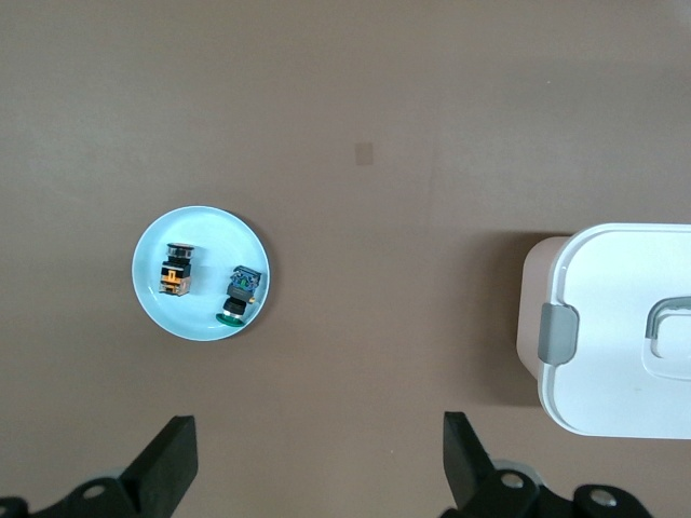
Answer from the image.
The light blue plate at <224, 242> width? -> 18.4 cm
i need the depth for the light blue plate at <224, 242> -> 57.3 cm
